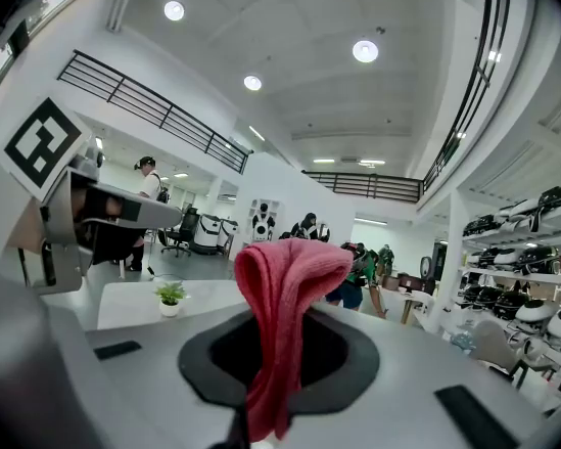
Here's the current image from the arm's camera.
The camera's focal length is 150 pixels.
Prompt: Which of these is closer to the viewer: the point at <249, 239> or the small potted plant at <170, 297>? Return JSON.
Response: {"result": "small potted plant at <170, 297>"}

Prompt: Tell which is farther away: the point at <166, 218> or the point at <248, 117>. Return JSON.
Response: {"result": "point at <248, 117>"}

Prompt: I'm checking: the point at <205, 223> further than 8.4m from the camera? Return JSON.
Response: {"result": false}

Prompt: Quick one: depth of the point at <340, 212>? [meters] Round it. Return JSON.
Response: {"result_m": 3.5}

Prompt: I'd like to know the distance between the small potted plant at <170, 297> and the point at <340, 212>. [meters] Round it. Return JSON.
Response: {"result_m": 3.6}

Prompt: distance from camera to the point at <399, 217>? [meters] Round it. Return JSON.
Response: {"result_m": 4.0}

Prompt: Let me know the depth of the point at <382, 180>. [meters] Round it. Return JSON.
Response: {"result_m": 4.4}

